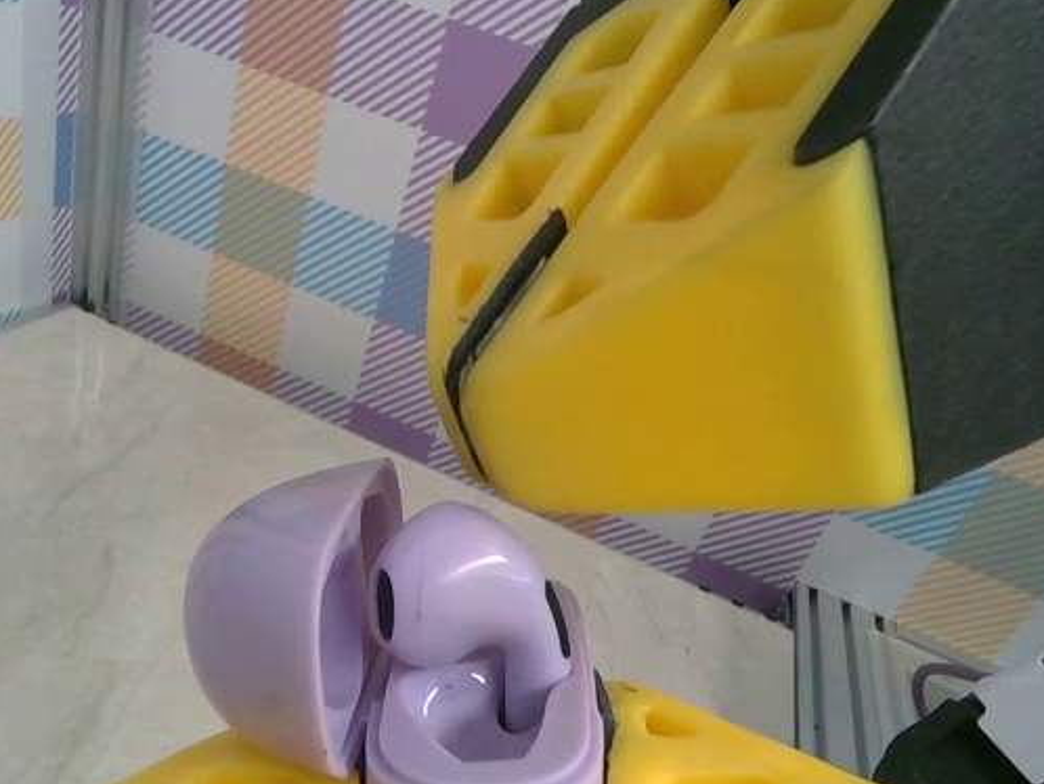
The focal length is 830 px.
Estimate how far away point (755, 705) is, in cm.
57.5
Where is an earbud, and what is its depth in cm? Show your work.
Pixel: (460, 588)
Edges: (384, 548), (570, 670)
Size in the image = √((570 − 384)² + (670 − 548)²) = 222 px
Real size ≈ 2.0 cm
Depth = focal length × real size ÷ size in the image = 830 × 2.0 ÷ 222 = 7.5 cm
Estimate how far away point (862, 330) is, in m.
0.065
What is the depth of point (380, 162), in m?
0.707
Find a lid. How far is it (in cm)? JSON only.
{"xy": [281, 650], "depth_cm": 6.2}
